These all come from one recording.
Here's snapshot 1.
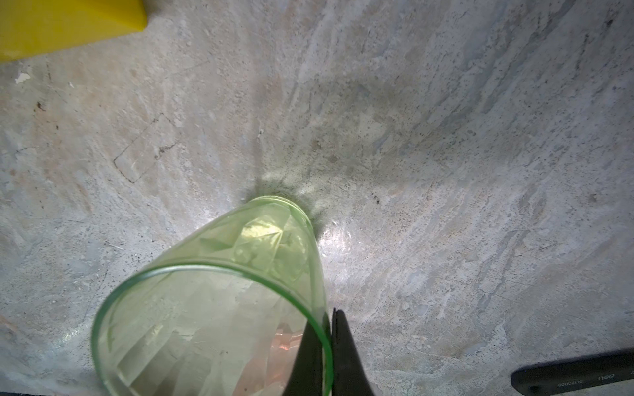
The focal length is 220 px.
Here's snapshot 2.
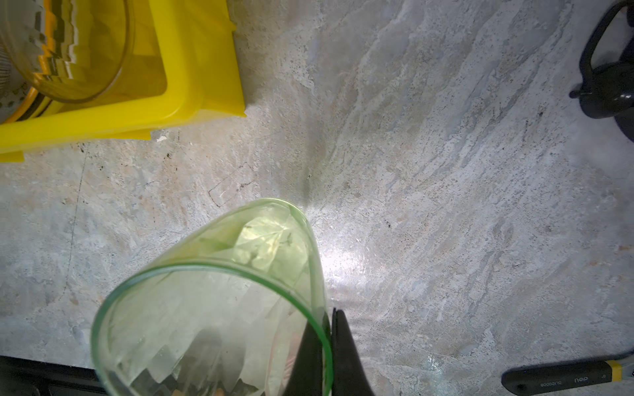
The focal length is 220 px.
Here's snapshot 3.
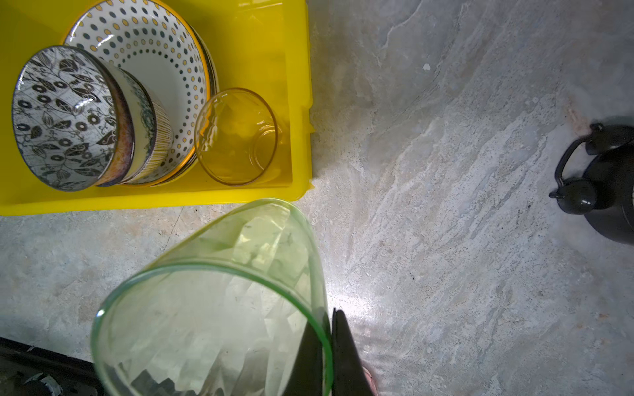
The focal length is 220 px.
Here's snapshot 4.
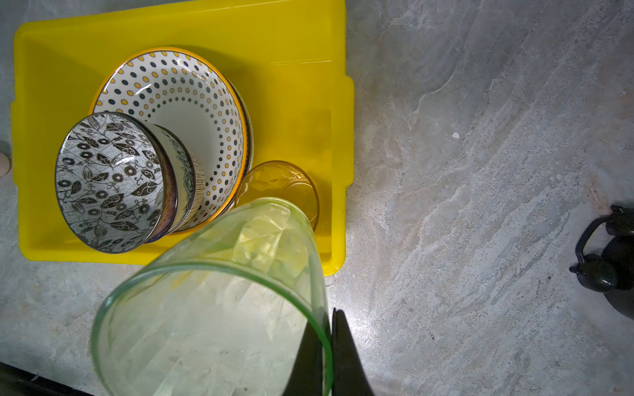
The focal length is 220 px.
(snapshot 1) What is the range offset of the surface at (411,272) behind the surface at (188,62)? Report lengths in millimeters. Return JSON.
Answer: {"answer_mm": 35}
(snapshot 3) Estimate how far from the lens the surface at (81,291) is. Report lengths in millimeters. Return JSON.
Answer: {"answer_mm": 356}
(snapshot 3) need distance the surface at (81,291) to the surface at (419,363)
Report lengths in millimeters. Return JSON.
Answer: {"answer_mm": 516}
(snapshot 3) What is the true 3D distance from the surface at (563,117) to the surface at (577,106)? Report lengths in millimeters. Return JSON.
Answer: {"answer_mm": 18}
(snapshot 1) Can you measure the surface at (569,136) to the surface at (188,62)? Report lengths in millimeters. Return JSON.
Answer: {"answer_mm": 235}
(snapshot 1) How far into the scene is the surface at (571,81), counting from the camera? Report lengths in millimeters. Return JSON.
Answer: {"answer_mm": 127}
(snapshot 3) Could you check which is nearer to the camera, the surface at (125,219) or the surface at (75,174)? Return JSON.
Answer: {"answer": "surface at (75,174)"}
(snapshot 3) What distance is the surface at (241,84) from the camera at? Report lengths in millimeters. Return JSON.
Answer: {"answer_mm": 295}
